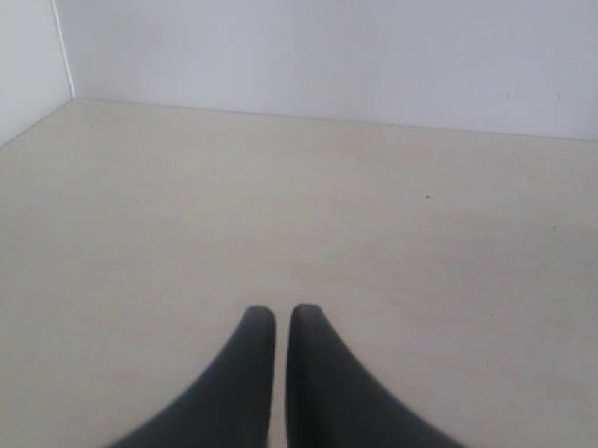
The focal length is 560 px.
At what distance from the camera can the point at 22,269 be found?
45.8cm

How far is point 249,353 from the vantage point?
0.303 feet

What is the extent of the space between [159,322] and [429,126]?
1.407 ft

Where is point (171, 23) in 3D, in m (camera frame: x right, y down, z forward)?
(-0.156, -0.247, 0.685)

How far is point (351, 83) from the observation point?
677 millimetres

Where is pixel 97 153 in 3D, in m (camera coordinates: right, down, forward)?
(-0.233, -0.081, 0.641)

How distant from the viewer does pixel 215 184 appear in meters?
0.57

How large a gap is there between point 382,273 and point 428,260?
0.138 feet

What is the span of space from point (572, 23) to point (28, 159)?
0.60 meters

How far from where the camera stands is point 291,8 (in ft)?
2.10

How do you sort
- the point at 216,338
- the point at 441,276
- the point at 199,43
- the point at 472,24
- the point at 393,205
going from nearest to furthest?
the point at 216,338, the point at 441,276, the point at 393,205, the point at 472,24, the point at 199,43

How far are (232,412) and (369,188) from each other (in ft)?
1.64

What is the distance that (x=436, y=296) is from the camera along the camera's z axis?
16.58 inches

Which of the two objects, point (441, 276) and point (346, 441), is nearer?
point (346, 441)

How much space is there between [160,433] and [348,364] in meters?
0.03

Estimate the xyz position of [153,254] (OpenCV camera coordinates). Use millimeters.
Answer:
(-124, 26, 474)

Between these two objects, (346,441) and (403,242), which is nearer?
(346,441)

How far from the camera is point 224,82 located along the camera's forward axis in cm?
71.4

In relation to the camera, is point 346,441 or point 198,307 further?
point 198,307

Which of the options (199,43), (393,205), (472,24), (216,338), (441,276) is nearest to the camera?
(216,338)

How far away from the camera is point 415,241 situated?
482 millimetres

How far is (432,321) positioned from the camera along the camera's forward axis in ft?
1.31
